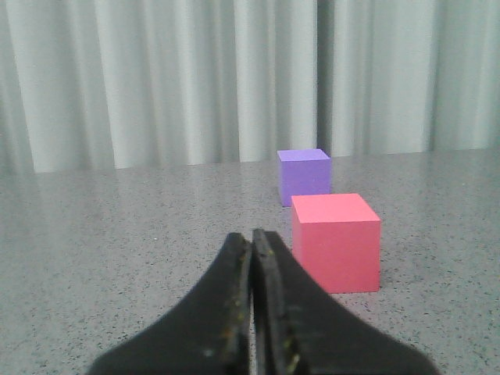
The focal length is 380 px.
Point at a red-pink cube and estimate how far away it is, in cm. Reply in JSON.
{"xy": [336, 226], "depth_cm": 28.7}
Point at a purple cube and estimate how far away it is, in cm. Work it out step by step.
Location: (305, 168)
Endpoints: (279, 178), (330, 175)
Size in pixels = sqrt((330 - 279)^2 + (178 - 175)^2) = 51 px
Actual size: about 6.3 cm
Distance = focal length * actual size / size in pixels = 380 * 6.3 / 51 = 46.9 cm
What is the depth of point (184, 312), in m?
0.073
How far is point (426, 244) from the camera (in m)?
0.374
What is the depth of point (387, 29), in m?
0.699
